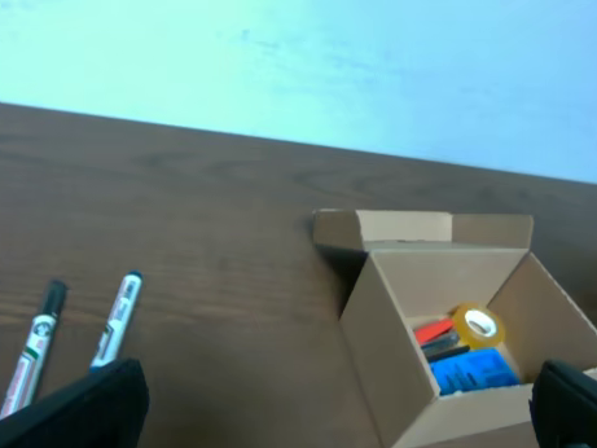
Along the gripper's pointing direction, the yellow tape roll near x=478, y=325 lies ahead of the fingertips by 29.4 cm.
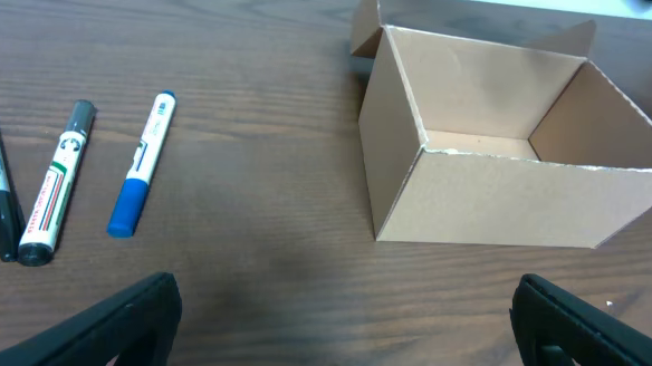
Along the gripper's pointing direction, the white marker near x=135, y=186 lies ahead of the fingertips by 14.0 cm.
